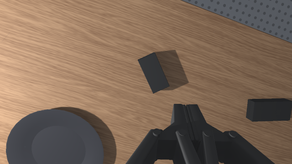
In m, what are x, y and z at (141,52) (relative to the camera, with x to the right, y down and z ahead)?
(-0.011, -0.072, 0.424)

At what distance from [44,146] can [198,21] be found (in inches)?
19.79

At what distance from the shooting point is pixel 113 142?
46.6 centimetres

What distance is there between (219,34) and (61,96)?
0.418m

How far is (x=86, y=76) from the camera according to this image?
0.428 m

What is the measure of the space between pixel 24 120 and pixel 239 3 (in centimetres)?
119.8

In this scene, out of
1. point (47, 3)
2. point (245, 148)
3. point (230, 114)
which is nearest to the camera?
point (245, 148)

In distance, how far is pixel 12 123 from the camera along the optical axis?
441 mm

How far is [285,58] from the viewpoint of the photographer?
44.5 centimetres

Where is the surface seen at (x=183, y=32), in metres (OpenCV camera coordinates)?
(0.090, -0.121, 0.420)

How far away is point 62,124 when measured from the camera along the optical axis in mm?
443

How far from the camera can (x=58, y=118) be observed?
1.417 feet

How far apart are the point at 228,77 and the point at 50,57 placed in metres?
0.447

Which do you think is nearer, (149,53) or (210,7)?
(149,53)

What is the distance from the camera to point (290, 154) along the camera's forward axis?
501mm

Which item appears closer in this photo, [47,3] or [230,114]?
[47,3]

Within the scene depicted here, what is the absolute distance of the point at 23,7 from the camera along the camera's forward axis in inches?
15.41

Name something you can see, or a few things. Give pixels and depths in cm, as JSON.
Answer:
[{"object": "box", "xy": [153, 72], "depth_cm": 40.2}, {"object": "plate", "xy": [54, 140], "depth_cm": 45.1}, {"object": "block", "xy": [269, 110], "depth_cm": 44.1}]
